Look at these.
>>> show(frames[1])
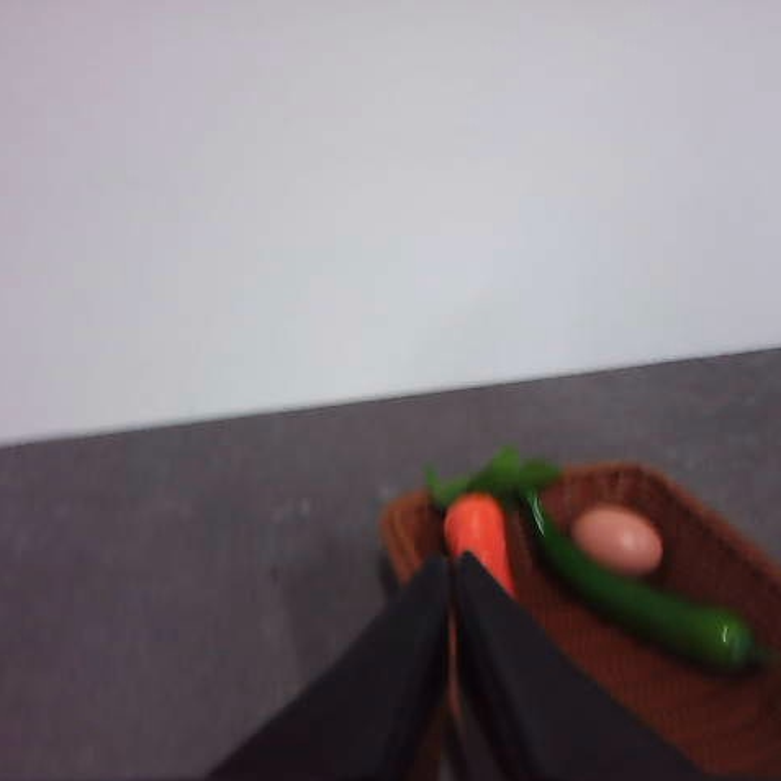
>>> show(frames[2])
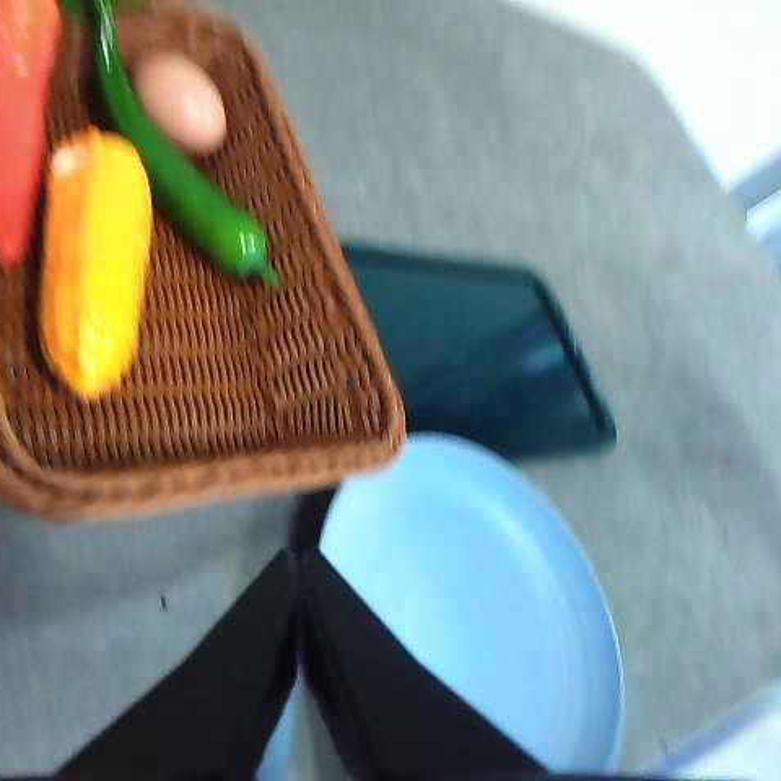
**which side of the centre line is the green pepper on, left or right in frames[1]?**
Right

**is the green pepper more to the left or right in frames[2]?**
Left

